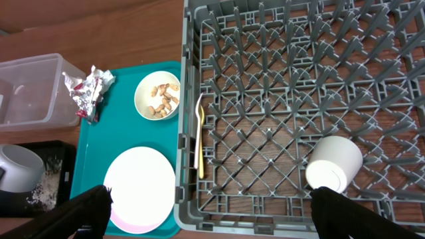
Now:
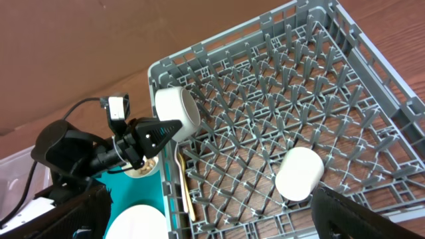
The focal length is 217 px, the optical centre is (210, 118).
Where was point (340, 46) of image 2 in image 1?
out of view
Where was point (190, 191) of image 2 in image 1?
[204, 148]
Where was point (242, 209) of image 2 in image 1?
[255, 180]
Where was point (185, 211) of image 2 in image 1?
[195, 167]
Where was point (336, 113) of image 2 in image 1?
[392, 109]
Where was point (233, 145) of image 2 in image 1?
[262, 112]
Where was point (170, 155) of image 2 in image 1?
[192, 106]
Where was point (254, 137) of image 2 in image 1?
[288, 110]
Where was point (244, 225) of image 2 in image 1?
[252, 196]
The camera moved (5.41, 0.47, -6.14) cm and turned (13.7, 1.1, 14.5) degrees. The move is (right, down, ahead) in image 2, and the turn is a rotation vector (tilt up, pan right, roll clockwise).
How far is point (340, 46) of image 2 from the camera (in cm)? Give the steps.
Match in image 1: out of view, so can't triangulate
Depth by eye ≈ 52.3 cm
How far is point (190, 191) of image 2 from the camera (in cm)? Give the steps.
Match in image 1: (204, 148)
Lens distortion: small
Corrected for the turn = (204, 148) rotated by (-13.7, -1.1, -14.5) degrees = (214, 204)
Parallax in x = 214 - 190 = 24 px
Pixels from centre = 214 - 210 = 4 px
Depth = (focal length * move right - pixels from centre * move ahead) / parallax = (217 * 5.41 - 4 * (-6.14)) / 24 = (1173.97 - (-24.56)) / 24 = 1198.53 / 24 = 49.9 cm
